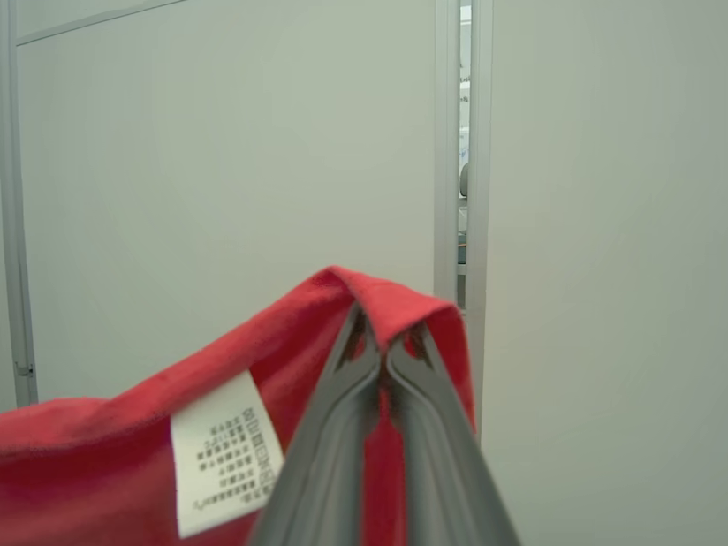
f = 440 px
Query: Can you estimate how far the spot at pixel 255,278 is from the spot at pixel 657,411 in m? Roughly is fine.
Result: 0.66
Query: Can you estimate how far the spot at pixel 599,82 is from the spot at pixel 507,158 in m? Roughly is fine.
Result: 0.15
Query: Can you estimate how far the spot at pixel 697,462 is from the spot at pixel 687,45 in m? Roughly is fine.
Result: 0.55
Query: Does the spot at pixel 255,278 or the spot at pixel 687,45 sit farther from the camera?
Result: spot at pixel 255,278
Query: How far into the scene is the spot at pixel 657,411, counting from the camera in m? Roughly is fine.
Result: 0.58
